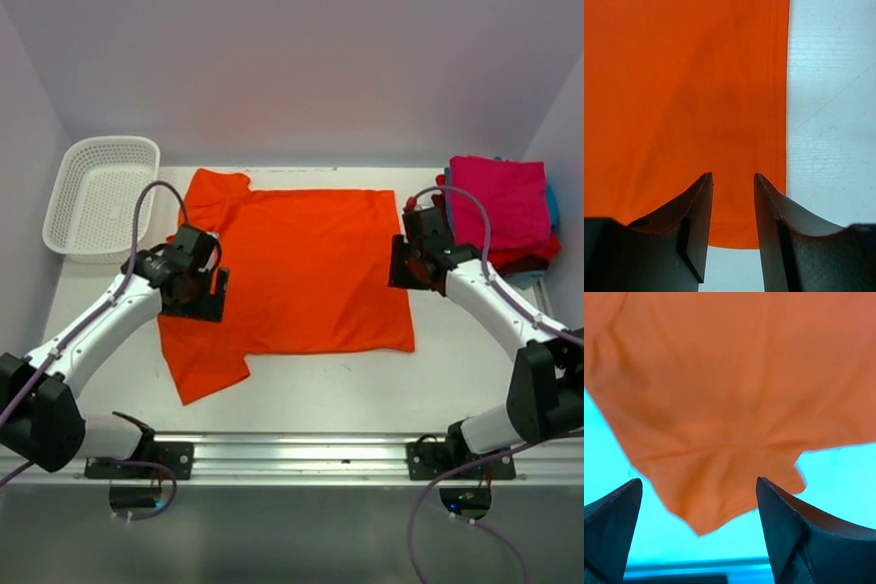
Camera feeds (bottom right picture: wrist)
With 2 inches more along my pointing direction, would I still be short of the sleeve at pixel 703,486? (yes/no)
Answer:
Yes.
